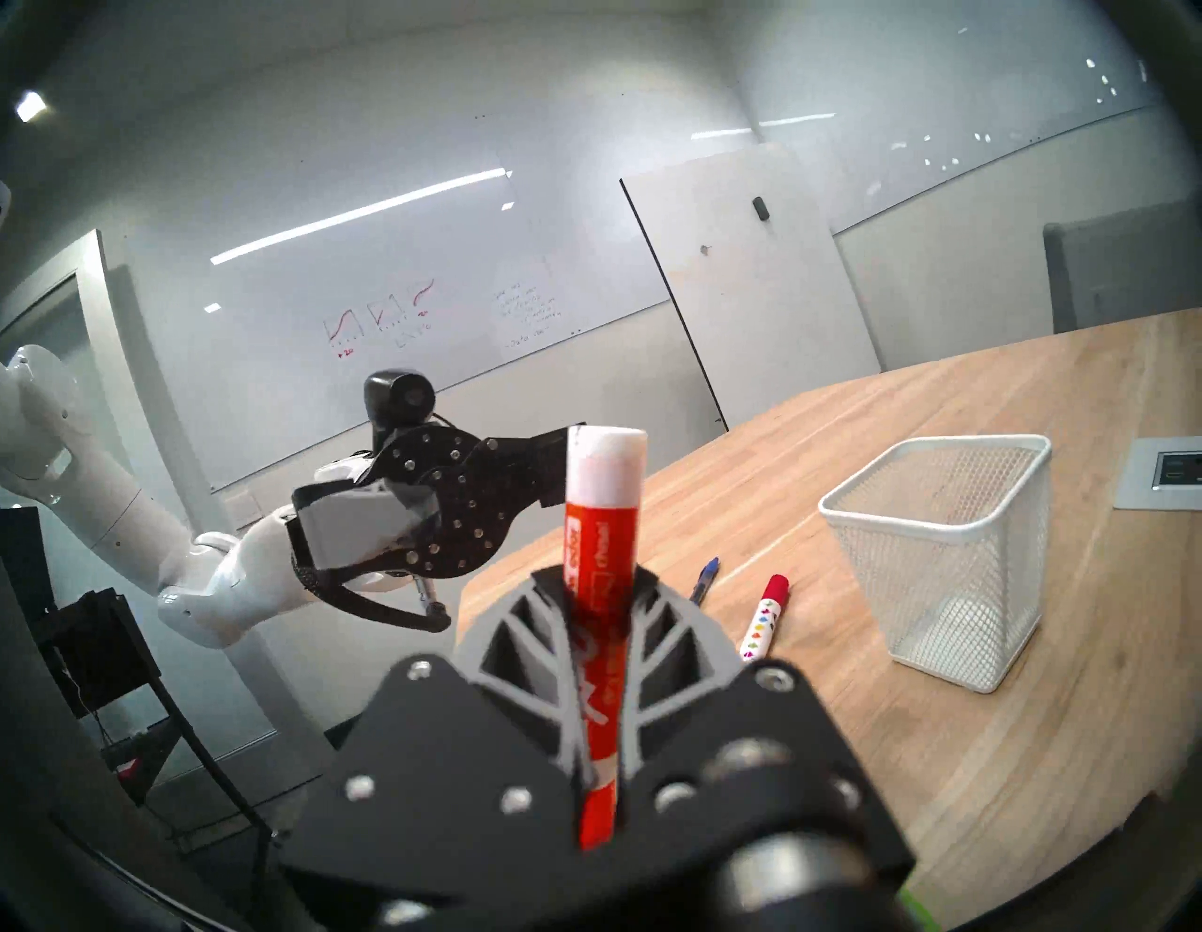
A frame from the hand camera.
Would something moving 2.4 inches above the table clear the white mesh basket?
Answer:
No
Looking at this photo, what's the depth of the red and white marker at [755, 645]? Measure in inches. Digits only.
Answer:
11.9
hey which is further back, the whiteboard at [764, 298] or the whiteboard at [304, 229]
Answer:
whiteboard at [764, 298]
